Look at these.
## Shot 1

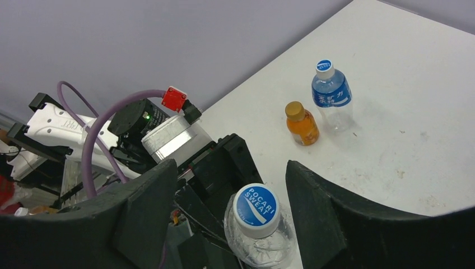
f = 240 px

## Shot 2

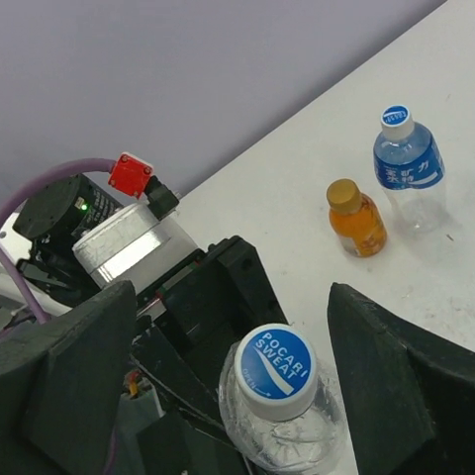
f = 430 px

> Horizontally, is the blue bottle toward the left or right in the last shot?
Right
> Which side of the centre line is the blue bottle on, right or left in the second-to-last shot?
Right
